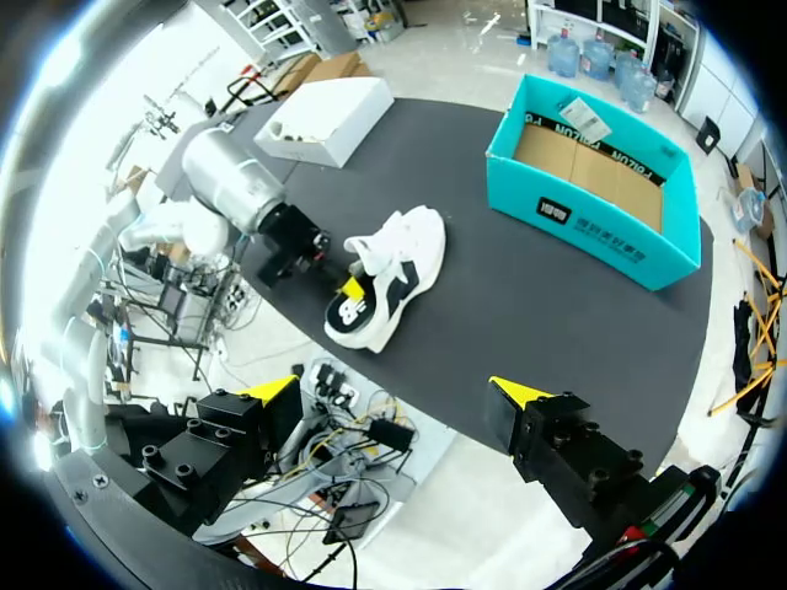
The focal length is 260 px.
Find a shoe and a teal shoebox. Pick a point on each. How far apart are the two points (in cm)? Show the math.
Shoe: at (400, 258), depth ≈ 42.1 cm
Teal shoebox: at (578, 169), depth ≈ 41.9 cm
Difference across the image ≈ 44.6 cm
Depth difference = 42.1 - 41.9 = 0.2 cm
Straight-line distance = √(difference across the image² + depth difference²) = √(44.6² + 0.2²) = 44.6 cm
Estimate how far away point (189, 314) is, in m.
1.51
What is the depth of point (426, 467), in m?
0.97
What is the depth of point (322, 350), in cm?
127.5
